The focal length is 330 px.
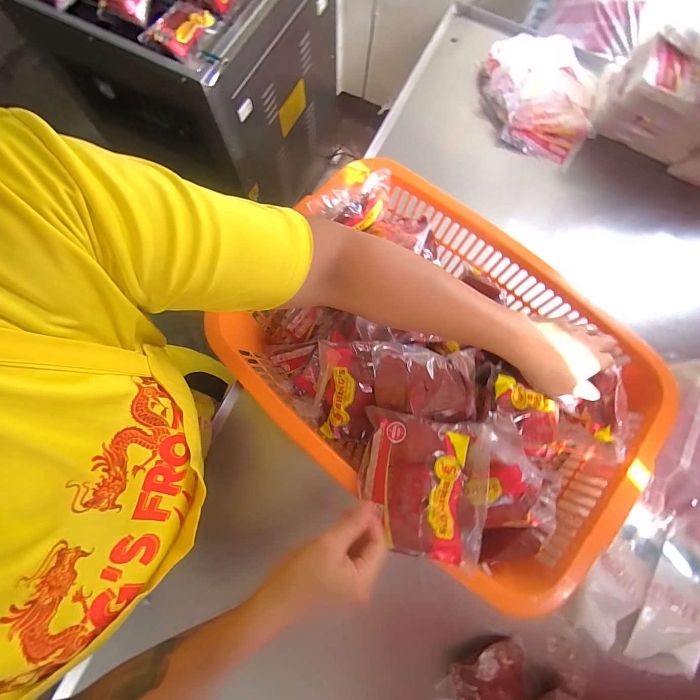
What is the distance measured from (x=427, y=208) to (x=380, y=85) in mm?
1299

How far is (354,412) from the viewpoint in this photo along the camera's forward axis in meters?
0.399

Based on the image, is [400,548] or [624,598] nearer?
[400,548]

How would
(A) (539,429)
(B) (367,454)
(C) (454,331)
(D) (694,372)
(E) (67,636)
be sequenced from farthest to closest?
(D) (694,372) > (A) (539,429) > (B) (367,454) > (C) (454,331) > (E) (67,636)

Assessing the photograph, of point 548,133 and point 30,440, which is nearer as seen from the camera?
point 30,440

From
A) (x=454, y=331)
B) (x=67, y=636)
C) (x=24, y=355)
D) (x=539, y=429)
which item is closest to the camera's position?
(x=24, y=355)

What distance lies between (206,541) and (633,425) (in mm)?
672

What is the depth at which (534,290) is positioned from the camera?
0.466 meters

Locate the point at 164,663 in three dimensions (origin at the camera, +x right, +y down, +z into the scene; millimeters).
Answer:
(-154, 261, 278)

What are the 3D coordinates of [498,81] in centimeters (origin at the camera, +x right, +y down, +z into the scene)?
(30.0, -54.1, 67.3)

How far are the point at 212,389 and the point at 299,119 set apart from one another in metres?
0.969

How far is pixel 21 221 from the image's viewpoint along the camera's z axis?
155mm

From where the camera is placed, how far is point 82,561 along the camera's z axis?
215 mm

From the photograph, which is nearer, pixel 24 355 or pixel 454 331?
pixel 24 355

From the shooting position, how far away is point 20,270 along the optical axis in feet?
0.525

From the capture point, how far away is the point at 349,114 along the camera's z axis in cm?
159.3

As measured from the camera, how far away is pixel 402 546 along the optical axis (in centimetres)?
33.3

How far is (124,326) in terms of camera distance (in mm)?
213

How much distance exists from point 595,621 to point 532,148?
30.95 inches

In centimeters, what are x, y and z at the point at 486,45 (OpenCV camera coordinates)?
(29.5, -65.7, 72.0)

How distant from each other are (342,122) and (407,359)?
66.94 inches

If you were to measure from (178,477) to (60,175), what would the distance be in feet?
0.707

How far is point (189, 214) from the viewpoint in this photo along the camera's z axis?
21.6cm
